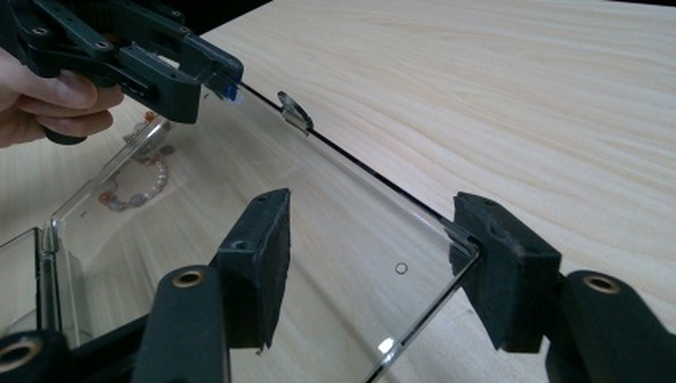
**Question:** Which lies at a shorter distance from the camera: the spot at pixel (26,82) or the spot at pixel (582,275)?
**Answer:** the spot at pixel (582,275)

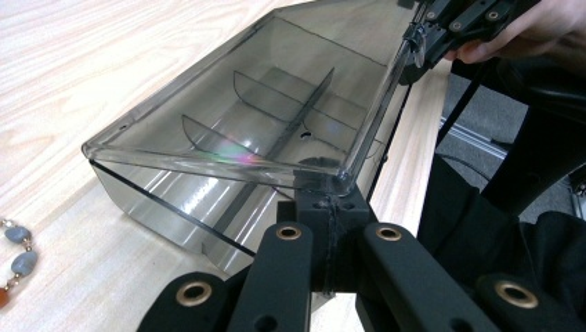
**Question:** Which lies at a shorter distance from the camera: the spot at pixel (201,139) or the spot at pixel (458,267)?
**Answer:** the spot at pixel (201,139)

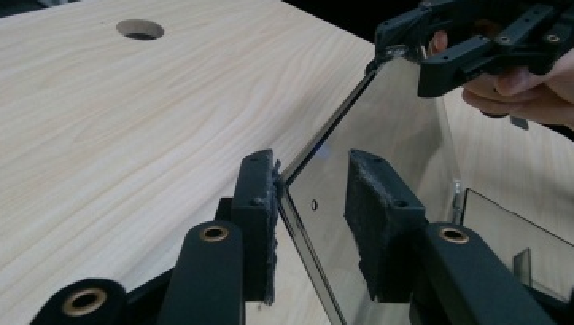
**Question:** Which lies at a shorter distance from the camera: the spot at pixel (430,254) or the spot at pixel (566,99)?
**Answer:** the spot at pixel (430,254)

